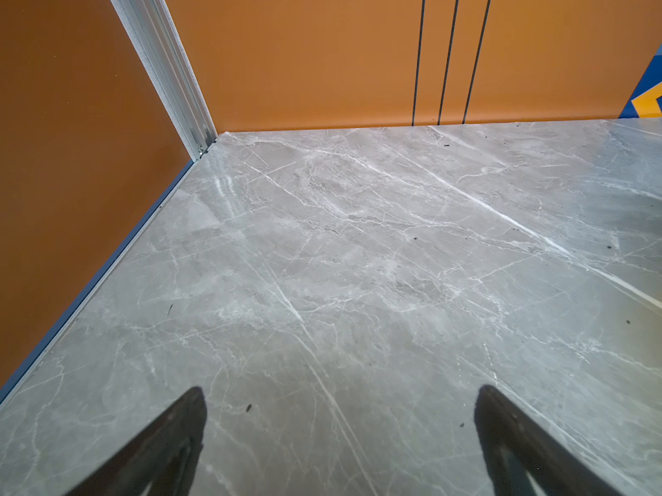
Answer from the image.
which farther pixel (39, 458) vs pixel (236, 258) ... Pixel (236, 258)
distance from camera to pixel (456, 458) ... 14.4 cm
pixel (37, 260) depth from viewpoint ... 26.7 cm
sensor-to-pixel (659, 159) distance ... 27.0 cm
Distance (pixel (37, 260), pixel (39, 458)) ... 17.0 cm
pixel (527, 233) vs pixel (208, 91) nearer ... Pixel (527, 233)
